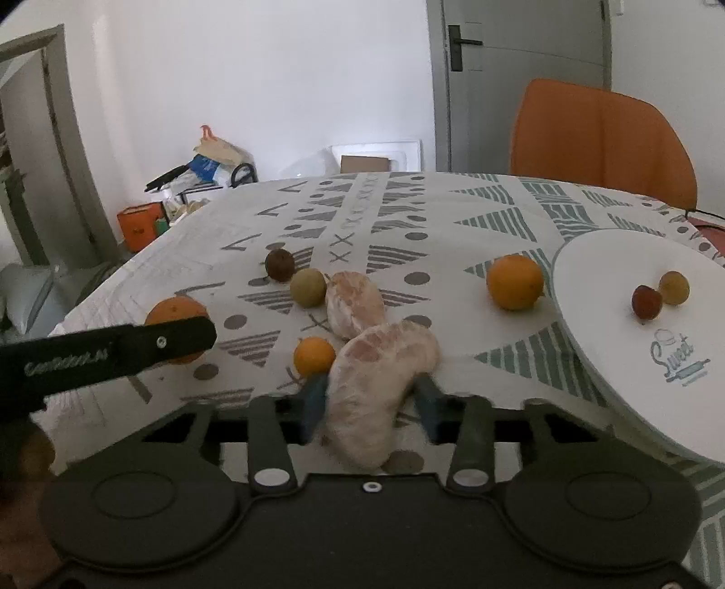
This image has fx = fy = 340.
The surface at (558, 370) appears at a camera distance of 7 inches.
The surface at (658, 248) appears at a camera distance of 8 inches.
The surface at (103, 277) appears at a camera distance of 76 inches.
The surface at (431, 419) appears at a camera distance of 4 inches.
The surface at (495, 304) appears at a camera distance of 9 inches.
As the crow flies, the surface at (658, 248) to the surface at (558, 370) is 6 inches.
